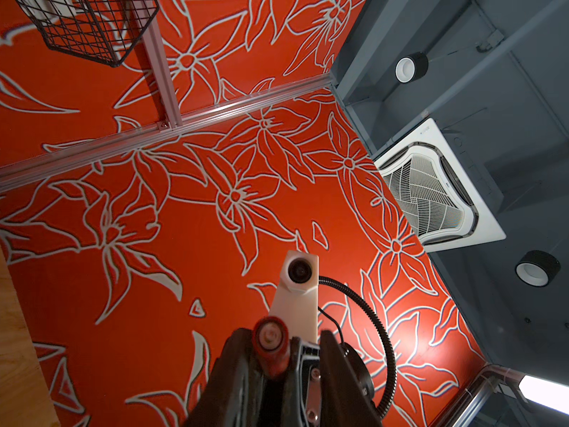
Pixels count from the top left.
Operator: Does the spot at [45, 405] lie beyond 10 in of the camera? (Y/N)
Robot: Y
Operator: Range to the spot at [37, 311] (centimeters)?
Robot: 51.2 cm
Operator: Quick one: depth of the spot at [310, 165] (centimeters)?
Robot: 77.0 cm
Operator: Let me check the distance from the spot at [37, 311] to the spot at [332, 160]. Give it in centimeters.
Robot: 81.1 cm
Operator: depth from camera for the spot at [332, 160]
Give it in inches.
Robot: 31.2 in
